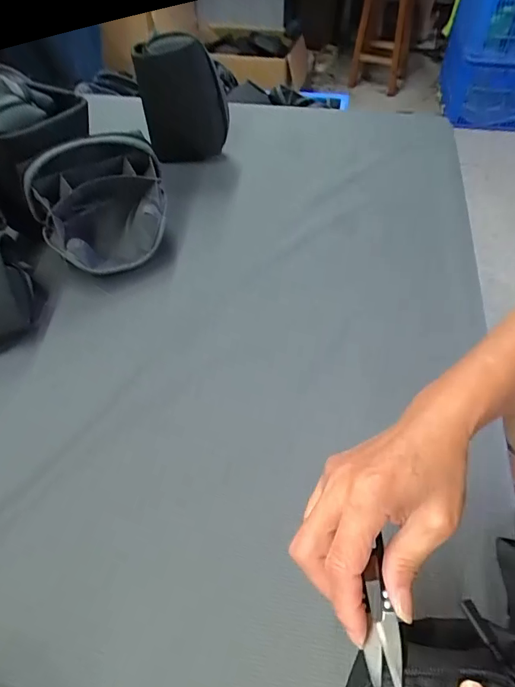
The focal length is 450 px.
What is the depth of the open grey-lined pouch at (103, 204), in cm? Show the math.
Opposite edges: (25, 197), (166, 197)
Physical size ≈ 18.1 cm
Apparent size = 166 − 25 = 141 px
Depth = focal length × physical size ÷ apparent size = 450 × 18.1 ÷ 141 = 57.8 cm
